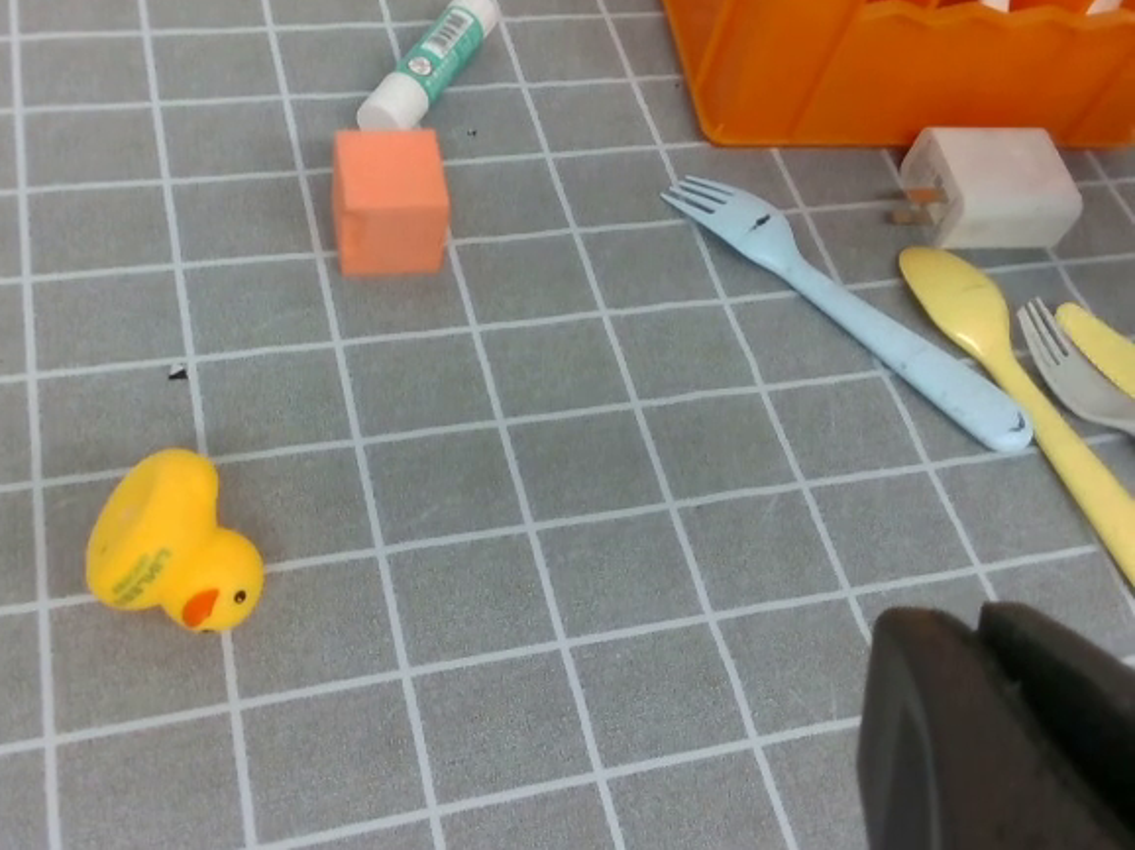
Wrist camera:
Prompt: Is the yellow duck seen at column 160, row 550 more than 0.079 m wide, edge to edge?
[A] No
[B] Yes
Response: A

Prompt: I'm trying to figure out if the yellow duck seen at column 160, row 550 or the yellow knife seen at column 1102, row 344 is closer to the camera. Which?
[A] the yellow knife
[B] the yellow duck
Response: B

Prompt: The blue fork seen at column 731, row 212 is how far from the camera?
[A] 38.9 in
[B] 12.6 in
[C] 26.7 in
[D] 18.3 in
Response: D

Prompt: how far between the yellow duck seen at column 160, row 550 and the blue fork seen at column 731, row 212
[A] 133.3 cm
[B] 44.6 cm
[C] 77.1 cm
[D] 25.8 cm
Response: D

